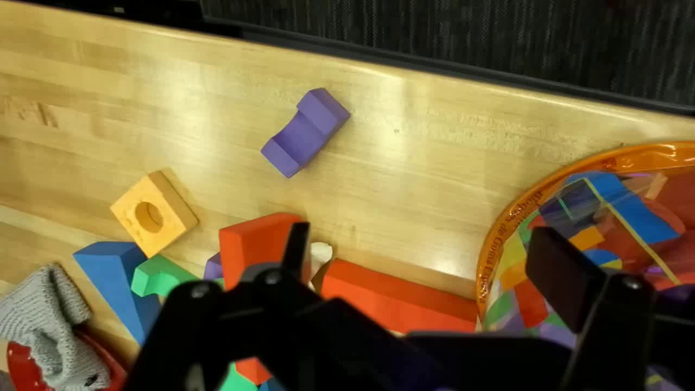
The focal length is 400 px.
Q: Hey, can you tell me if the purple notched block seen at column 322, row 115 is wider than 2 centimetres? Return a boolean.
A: true
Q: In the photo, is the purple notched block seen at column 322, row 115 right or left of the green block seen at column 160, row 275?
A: right
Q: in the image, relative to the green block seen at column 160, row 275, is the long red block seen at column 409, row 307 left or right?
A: right
